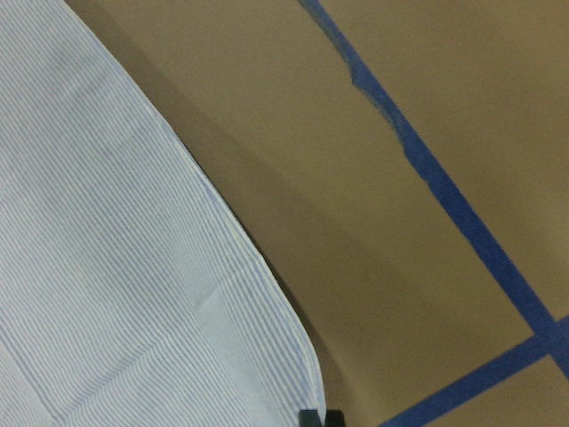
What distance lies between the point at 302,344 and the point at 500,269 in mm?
91

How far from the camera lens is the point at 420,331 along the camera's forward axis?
18.2 cm

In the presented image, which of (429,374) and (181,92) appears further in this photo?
(181,92)

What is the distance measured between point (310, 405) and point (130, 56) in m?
0.19

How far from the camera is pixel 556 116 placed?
17.1 centimetres

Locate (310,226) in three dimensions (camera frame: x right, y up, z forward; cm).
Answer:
(1.2, -0.7, 19.2)

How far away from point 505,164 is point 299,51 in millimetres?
104

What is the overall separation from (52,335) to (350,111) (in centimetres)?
19.1

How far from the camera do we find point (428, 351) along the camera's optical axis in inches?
7.16

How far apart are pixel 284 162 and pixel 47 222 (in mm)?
130

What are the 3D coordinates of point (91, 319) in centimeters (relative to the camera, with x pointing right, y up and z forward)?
(-10.0, -5.5, 21.1)

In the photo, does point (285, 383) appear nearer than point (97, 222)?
Yes

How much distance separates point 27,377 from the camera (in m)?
0.22

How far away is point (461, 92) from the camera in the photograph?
0.18m

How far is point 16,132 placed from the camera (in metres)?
0.22

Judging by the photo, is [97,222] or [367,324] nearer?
[367,324]

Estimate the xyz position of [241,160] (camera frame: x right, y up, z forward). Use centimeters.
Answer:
(-2.1, 2.5, 19.8)

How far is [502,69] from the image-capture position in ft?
0.57

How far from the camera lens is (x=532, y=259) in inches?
6.81

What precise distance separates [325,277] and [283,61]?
0.10 metres

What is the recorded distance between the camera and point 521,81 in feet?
0.57
